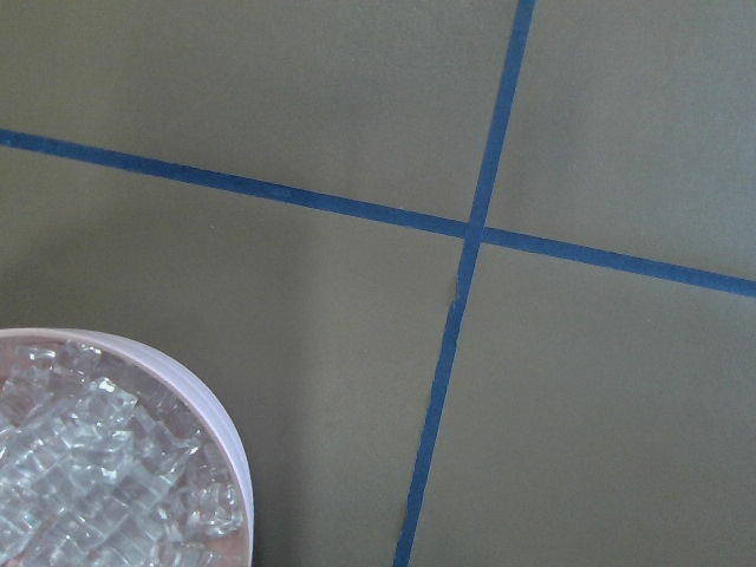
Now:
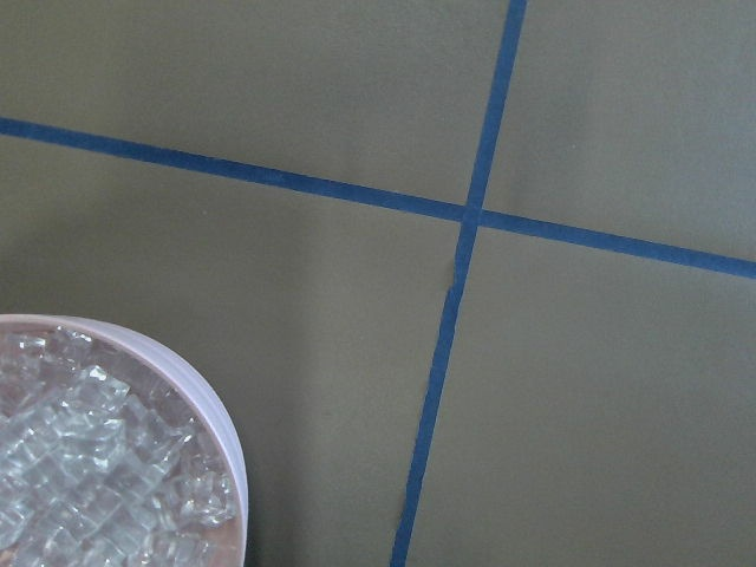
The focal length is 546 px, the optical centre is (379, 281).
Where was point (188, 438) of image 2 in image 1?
[194, 450]
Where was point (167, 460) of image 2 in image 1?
[173, 471]
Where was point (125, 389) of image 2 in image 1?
[133, 400]
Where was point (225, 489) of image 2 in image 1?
[230, 500]
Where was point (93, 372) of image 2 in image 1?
[103, 384]
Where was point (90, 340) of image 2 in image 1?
[99, 353]
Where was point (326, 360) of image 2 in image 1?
[330, 373]
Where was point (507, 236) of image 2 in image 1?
[509, 253]
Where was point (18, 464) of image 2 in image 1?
[27, 475]
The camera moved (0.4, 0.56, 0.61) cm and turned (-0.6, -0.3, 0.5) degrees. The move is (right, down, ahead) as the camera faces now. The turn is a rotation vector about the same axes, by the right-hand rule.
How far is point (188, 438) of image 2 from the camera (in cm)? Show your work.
Match in image 1: (194, 450)
Lens distortion: small
Corrected for the turn = (194, 450) rotated by (0.6, 0.3, -0.5) degrees = (199, 445)
Parallax in x = 199 − 188 = 11 px
Pixels from centre = 199 − 379 = -180 px
Depth = (focal length × move right − pixels from centre × move ahead) ÷ parallax = (546 × 0.4 − (-180) × 0.61) ÷ 11 = (218.4 − (-109.8)) ÷ 11 = 328.2 ÷ 11 = 29.8 cm
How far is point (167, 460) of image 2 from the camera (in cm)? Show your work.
Match in image 1: (173, 471)
Lens distortion: small
Corrected for the turn = (173, 471) rotated by (0.6, 0.3, -0.5) degrees = (179, 466)
Parallax in x = 179 − 167 = 12 px
Pixels from centre = 179 − 379 = -200 px
Depth = (focal length × move right − pixels from centre × move ahead) ÷ parallax = (546 × 0.4 − (-200) × 0.61) ÷ 12 = (218.4 − (-122)) ÷ 12 = 340.4 ÷ 12 = 28.4 cm
